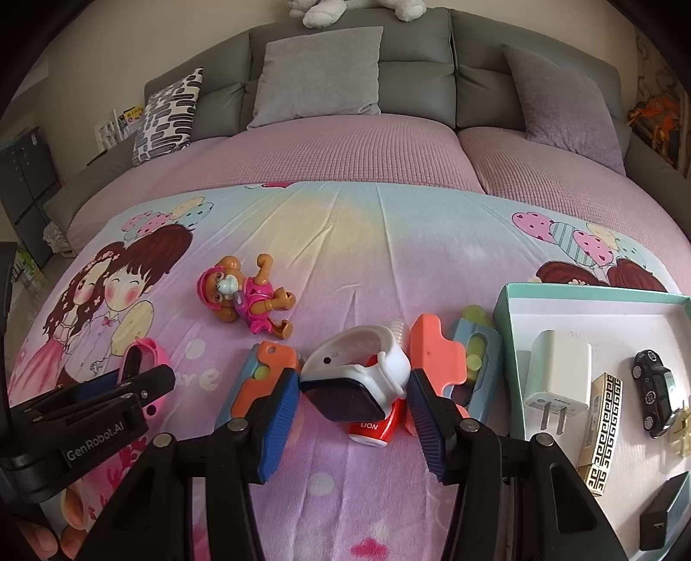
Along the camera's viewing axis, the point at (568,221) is 23.5 cm out.
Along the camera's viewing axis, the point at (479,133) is 56.3 cm out.
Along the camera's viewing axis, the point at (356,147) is 41.1 cm out.
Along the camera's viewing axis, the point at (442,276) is 19.5 cm out.
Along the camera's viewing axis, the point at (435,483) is 10.9 cm out.
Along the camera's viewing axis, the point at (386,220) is 24.6 cm out.
